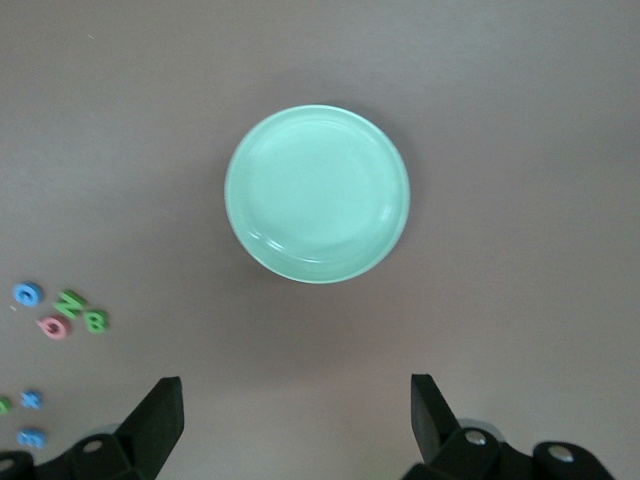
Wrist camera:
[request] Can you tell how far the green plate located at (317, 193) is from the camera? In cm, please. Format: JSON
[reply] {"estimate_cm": 44.1}
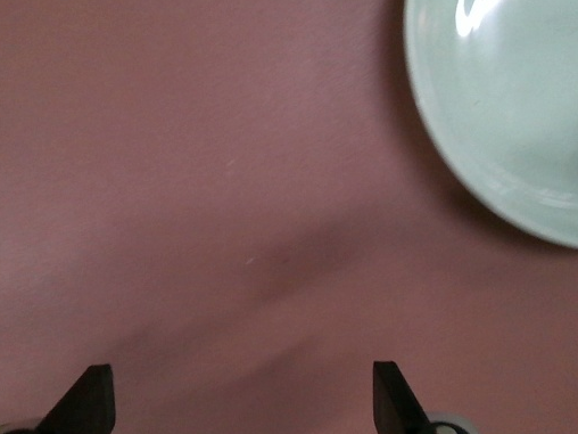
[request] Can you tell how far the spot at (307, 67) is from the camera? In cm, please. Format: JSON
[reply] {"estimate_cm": 21.0}
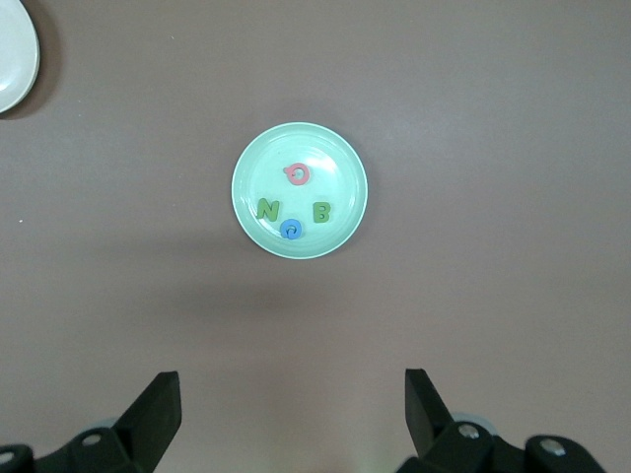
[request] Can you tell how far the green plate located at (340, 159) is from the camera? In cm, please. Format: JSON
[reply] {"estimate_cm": 56.3}
